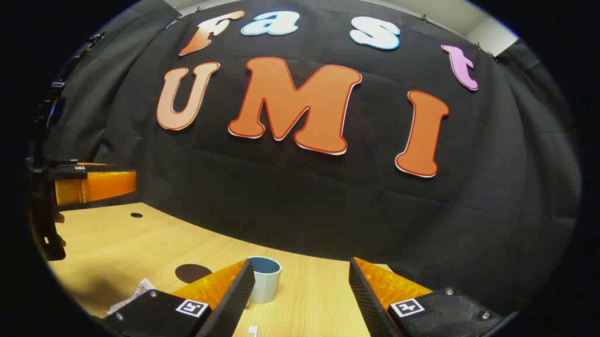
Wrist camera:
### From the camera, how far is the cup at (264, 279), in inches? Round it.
~11 in

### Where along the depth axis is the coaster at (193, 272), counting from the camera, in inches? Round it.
~13 in

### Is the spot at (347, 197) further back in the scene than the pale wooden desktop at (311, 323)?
yes

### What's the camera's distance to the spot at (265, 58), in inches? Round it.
~21 in

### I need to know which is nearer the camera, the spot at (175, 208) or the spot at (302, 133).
the spot at (302, 133)

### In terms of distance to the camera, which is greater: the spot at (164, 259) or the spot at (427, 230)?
the spot at (427, 230)

